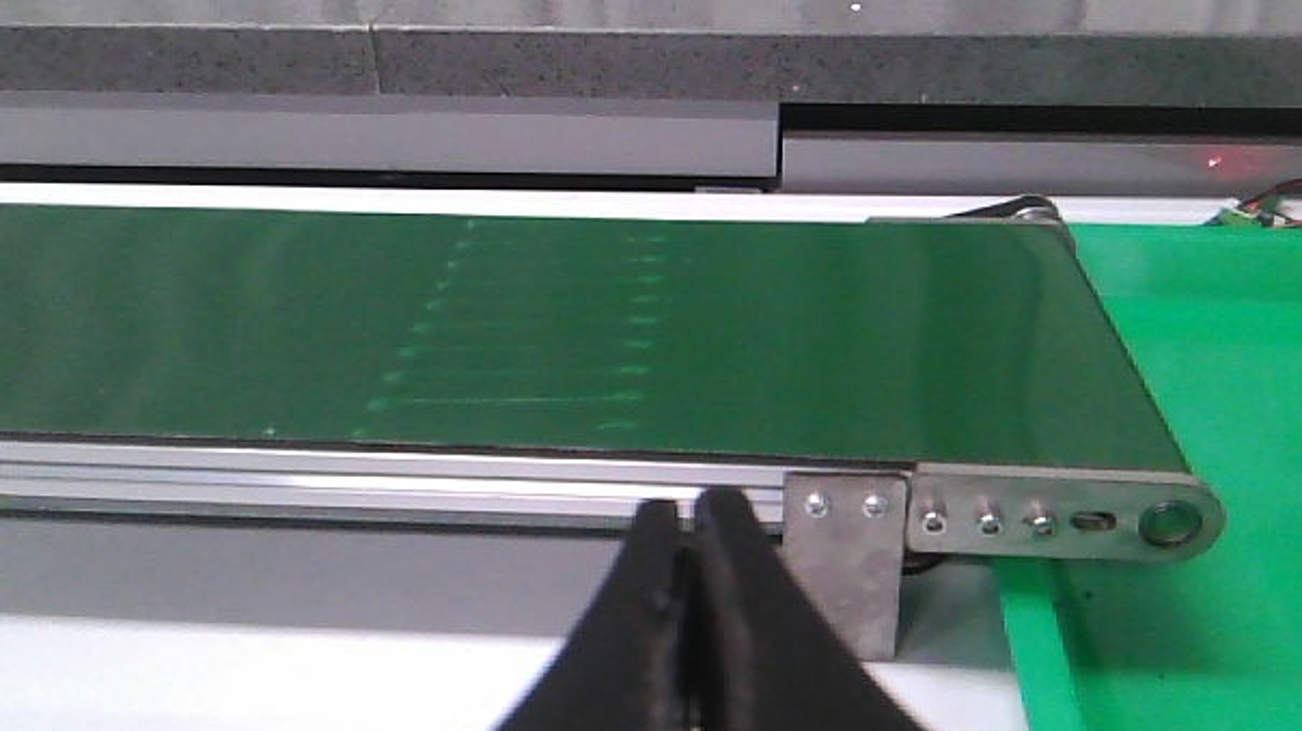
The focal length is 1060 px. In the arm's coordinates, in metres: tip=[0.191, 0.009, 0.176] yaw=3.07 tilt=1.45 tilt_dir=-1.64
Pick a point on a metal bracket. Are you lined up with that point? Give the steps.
Metal bracket: pixel (846, 516)
Spot straight below the gripper: below the picture
Gap right in the picture ≈ 0.042 m
Gap up in the picture ≈ 0.145 m
Picture right, in the arm's axes = (cos(yaw), sin(yaw)) = (cos(3.07), sin(3.07)) = (-0.997, 0.072)
Picture up, in the arm's axes = (-sin(yaw), cos(yaw)) = (-0.072, -0.997)
Move = gap right * picture right + gap up * picture up = 0.042 * (-0.997, 0.072) + 0.145 * (-0.072, -0.997) = (-0.052, -0.142) m
New position = tip + move = (0.191, 0.009) + (-0.052, -0.142) = (0.139, -0.133) m
Distance to move = sqrt((-0.052)^2 + (-0.142)^2) = 0.151 m
Lined up (within 0.02 m)? 0.151 >= 0.02, so no
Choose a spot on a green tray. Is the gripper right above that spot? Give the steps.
Green tray: pixel (1203, 688)
Spot straight below the gripper: below the picture
Gap right in the picture ≈ 0.146 m
Gap up in the picture ≈ 0.132 m
Picture right, in the arm's axes = (cos(yaw), sin(yaw)) = (cos(3.07), sin(3.07)) = (-0.997, 0.072)
Picture up, in the arm's axes = (-sin(yaw), cos(yaw)) = (-0.072, -0.997)
Move = gap right * picture right + gap up * picture up = 0.146 * (-0.997, 0.072) + 0.132 * (-0.072, -0.997) = (-0.155, -0.121) m
New position = tip + move = (0.191, 0.009) + (-0.155, -0.121) = (0.036, -0.112) m
Distance to move = sqrt((-0.155)^2 + (-0.121)^2) = 0.197 m
Lined up (within 0.02 m)? 0.197 >= 0.02, so no
